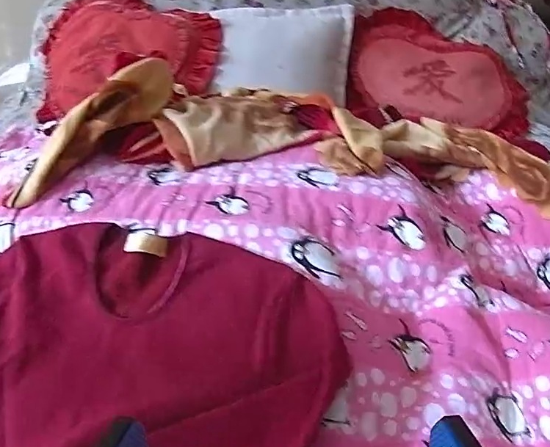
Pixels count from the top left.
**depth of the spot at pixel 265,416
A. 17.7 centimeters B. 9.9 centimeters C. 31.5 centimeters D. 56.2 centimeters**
C. 31.5 centimeters

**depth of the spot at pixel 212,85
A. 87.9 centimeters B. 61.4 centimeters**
A. 87.9 centimeters

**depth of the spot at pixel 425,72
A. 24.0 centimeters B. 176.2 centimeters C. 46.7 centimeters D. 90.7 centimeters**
D. 90.7 centimeters

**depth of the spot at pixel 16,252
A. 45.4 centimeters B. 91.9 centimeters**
A. 45.4 centimeters

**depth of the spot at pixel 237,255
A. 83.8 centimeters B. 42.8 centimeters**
B. 42.8 centimeters

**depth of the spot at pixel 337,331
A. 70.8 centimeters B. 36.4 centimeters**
B. 36.4 centimeters

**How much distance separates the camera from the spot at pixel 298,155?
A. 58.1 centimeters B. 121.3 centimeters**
A. 58.1 centimeters

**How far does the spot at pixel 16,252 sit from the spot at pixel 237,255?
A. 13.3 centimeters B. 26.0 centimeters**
B. 26.0 centimeters

